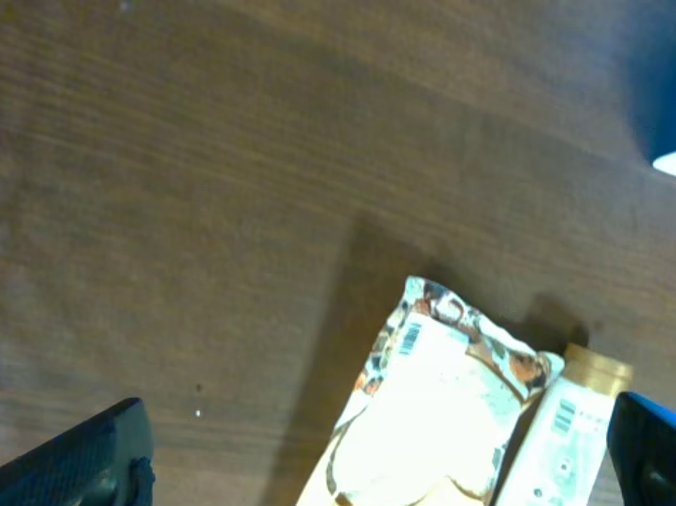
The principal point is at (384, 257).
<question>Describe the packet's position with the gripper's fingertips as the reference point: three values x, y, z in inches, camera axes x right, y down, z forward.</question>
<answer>1.9, 1.8, 8.4</answer>
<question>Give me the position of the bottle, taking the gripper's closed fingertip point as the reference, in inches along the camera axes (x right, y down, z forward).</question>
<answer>4.7, 4.8, 9.1</answer>
